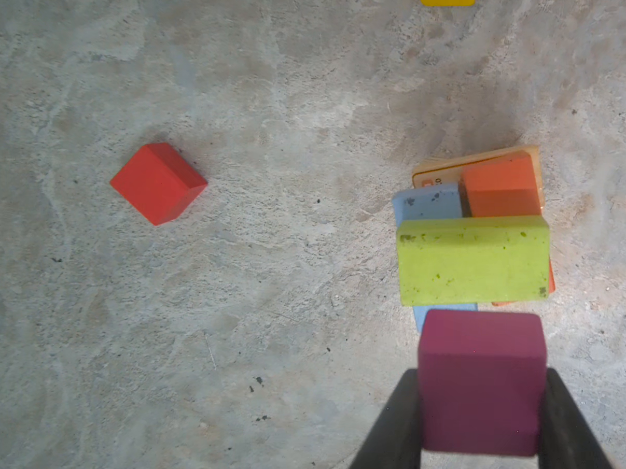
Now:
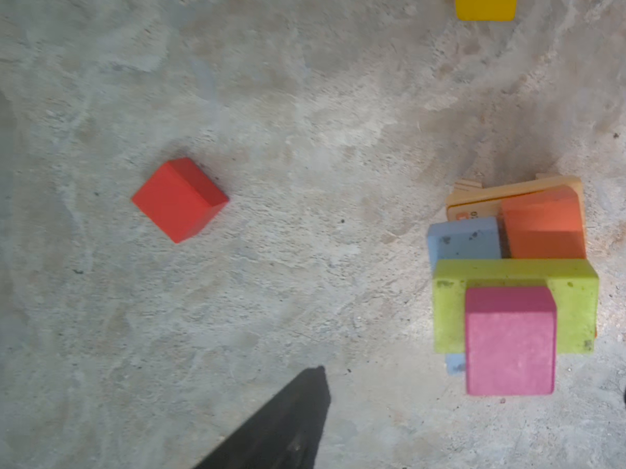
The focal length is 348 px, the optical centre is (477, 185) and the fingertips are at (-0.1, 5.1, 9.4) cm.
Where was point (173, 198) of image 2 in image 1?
[151, 180]
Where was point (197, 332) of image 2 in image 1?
[177, 317]
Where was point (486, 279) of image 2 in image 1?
[445, 232]
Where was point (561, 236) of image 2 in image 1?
[517, 194]
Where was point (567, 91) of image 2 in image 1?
[526, 71]
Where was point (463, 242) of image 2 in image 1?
[427, 203]
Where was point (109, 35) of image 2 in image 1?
[88, 26]
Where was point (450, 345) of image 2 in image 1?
[416, 297]
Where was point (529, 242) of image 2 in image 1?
[487, 201]
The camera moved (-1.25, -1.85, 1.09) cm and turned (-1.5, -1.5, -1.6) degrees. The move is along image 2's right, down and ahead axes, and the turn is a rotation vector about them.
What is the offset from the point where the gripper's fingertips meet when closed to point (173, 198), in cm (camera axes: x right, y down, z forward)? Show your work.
Same point in image 1: (151, 180)
Lens distortion: small
Corrected for the turn = (151, 180) rotated by (1.5, 1.5, 1.6) degrees = (168, 162)
Parallax in y = 162 - 198 = -36 px
Pixels from centre = 162 - 185 = -23 px
Depth = (focal length × move down - pixels from centre × move ahead) / parallax = (348 × (-1.85) - (-23) × 1.09) / (-36) = (-643.8 - (-25.07)) / (-36) = -618.73 / (-36) = 17.2 cm
Right of the camera = (x - centre x) × depth / focal length = (173 - 477) × 17.2 / 348 = -15.0 cm
Down from the camera = (y - centre y) × depth / focal length = (198 - 185) × 17.2 / 348 = 0.6 cm
From the fingertips = (right, down, depth) - fingertips = (-15.0, 0.6, 17.2) - (-0.1, 5.1, 9.4) = (-14.9, -4.5, 7.8) cm
Is that point where the fingertips would close? no
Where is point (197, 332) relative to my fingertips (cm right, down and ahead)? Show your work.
Same point in image 1: (177, 317)
Lens distortion: small
Corrected for the turn = (177, 317) rotated by (1.5, 1.5, 1.6) degrees = (192, 296)
Parallax in y = 296 - 332 = -36 px
Pixels from centre = 296 - 185 = 111 px
Depth = (focal length × move down - pixels from centre × move ahead) / parallax = (348 × (-1.85) - 111 × 1.09) / (-36) = (-643.8 - 120.99) / (-36) = -764.79 / (-36) = 21.2 cm
Right of the camera ≈ -17.0 cm
Down from the camera ≈ 8.3 cm
From the fingertips = (right, down, depth) - fingertips = (-17.0, 8.3, 21.2) - (-0.1, 5.1, 9.4) = (-16.9, 3.2, 11.8) cm
Is that point where the fingertips would close? no
